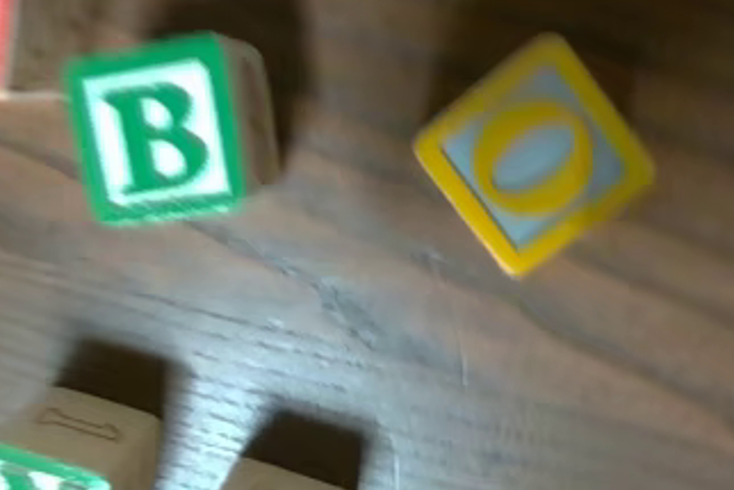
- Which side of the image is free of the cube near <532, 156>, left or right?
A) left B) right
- A
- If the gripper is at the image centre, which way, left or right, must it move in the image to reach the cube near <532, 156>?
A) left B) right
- B
